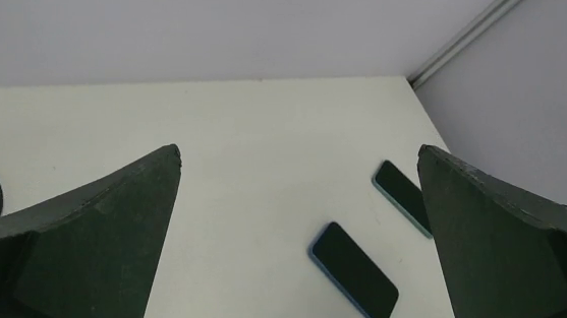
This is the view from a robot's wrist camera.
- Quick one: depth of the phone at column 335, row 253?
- About 559 mm.
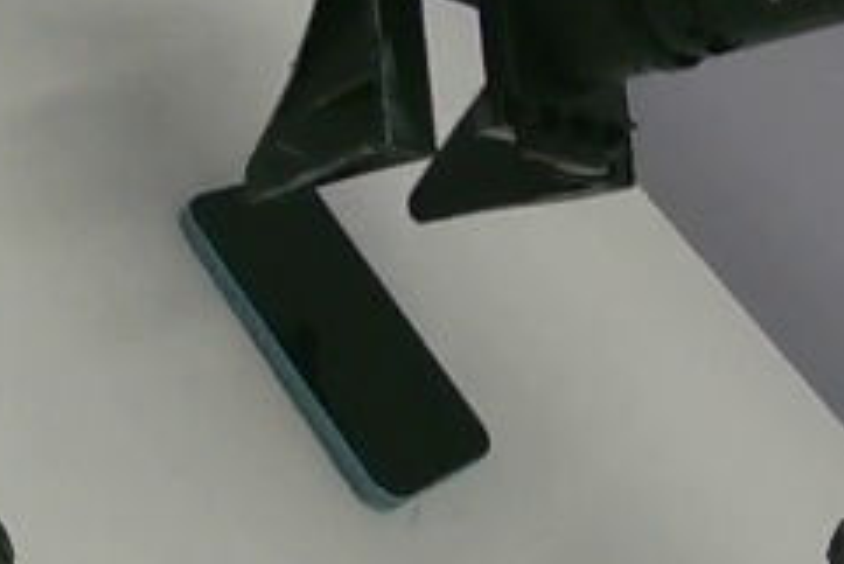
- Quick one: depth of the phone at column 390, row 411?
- About 541 mm.
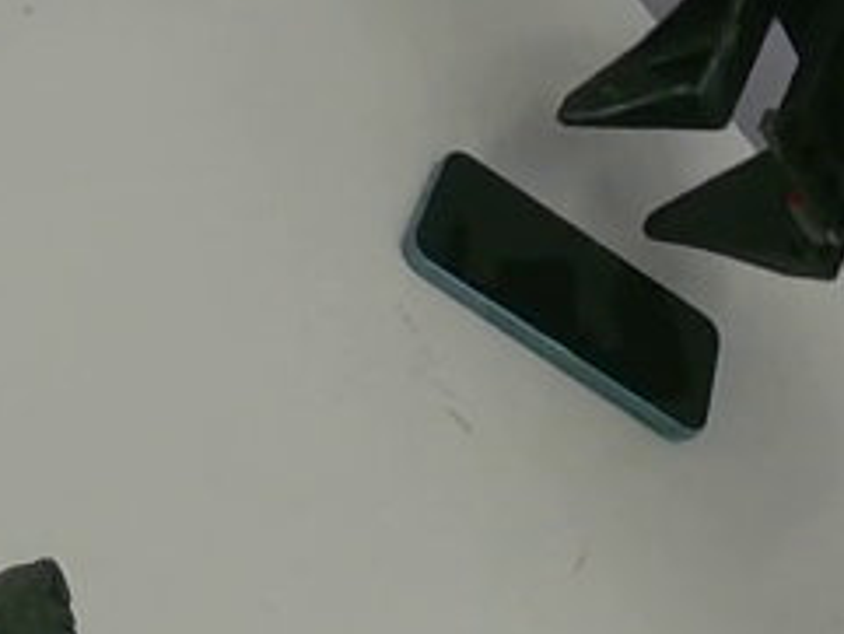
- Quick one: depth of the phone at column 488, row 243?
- About 553 mm.
